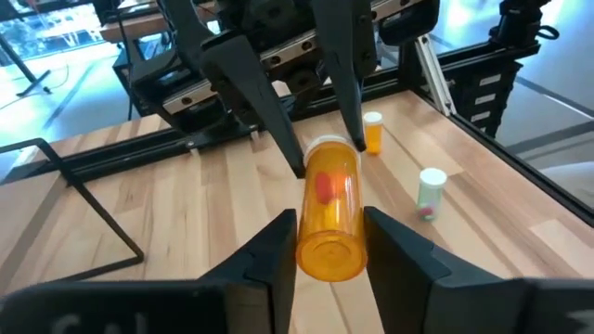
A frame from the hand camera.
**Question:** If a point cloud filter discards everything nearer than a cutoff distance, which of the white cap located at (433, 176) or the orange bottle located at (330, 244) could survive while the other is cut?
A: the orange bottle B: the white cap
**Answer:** B: the white cap

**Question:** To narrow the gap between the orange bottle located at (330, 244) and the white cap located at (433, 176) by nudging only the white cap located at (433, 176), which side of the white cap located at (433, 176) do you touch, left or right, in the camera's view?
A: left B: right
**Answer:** B: right

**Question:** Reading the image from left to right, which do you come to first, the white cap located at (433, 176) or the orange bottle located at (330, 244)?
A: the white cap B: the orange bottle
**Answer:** B: the orange bottle

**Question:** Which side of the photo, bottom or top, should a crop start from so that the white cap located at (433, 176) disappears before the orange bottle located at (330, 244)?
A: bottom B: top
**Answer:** B: top

